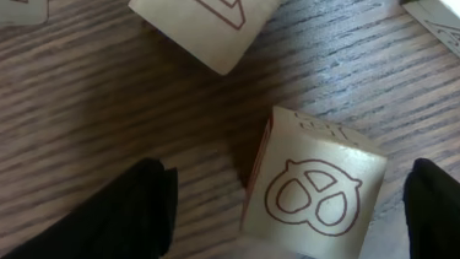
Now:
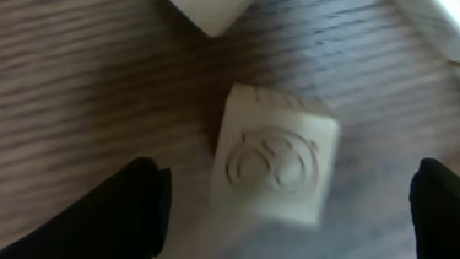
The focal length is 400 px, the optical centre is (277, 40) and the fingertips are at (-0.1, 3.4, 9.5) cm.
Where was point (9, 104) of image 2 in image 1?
[23, 163]
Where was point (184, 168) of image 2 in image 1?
[210, 209]
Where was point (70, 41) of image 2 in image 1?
[78, 90]
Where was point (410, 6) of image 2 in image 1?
[425, 16]
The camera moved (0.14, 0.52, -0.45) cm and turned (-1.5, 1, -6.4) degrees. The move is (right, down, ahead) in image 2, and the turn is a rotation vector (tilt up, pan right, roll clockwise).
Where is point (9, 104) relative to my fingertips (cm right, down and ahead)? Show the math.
In image 1: (23, 163)
Lens distortion: small
Corrected for the turn = (23, 163) rotated by (1.5, -1, 6.4) degrees = (3, 123)
Shift in y = 123 - 104 = 19 px
Pixels from centre = 123 - 40 = 83 px
Depth = (focal length × move down - pixels from centre × move ahead) / shift = (400 × 0.52 - 83 × (-0.45)) / 19 = (208 - (-37.35)) / 19 = 245.35 / 19 = 12.9 cm
Right of the camera ≈ -8.8 cm
Down from the camera ≈ 2.1 cm
From the fingertips = (right, down, depth) - fingertips = (-8.8, 2.1, 12.9) - (-0.1, 3.4, 9.5) = (-8.7, -1.3, 3.4) cm
Between the fingers? no
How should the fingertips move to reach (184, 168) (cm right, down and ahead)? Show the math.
In image 1: (210, 209)
Lens distortion: small
Corrected for the turn = (210, 209) rotated by (1.5, -1, 6.4) degrees = (186, 189)
Shift in y = 189 - 168 = 21 px
Pixels from centre = 189 - 40 = 149 px
Depth = (focal length × move down - pixels from centre × move ahead) / shift = (400 × 0.52 - 149 × (-0.45)) / 21 = (208 - (-67.05)) / 21 = 275.05 / 21 = 13.1 cm
Right of the camera = (x - centre x) × depth / focal length = (184 - 277) × 13.1 / 400 = -3.0 cm
Down from the camera = (y - centre y) × depth / focal length = (168 - 40) × 13.1 / 400 = 4.2 cm
From the fingertips = (right, down, depth) - fingertips = (-3.0, 4.2, 13.1) - (-0.1, 3.4, 9.5) = (-2.9, 0.8, 3.6) cm
Between the fingers? no
